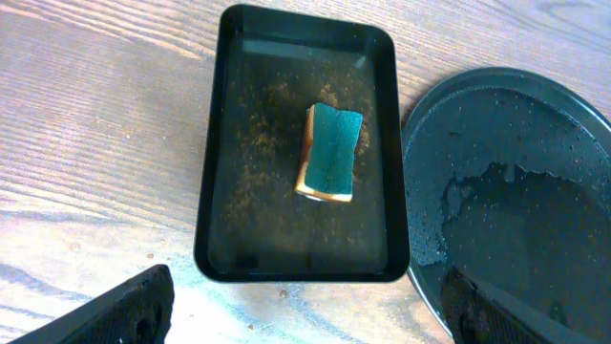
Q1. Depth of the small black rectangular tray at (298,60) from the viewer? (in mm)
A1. 351 mm

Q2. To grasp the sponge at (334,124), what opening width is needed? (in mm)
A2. 50 mm

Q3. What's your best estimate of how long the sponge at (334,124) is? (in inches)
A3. 3.6 in

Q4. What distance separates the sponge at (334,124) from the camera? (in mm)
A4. 306 mm

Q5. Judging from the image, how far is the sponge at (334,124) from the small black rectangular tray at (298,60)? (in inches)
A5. 3.9 in

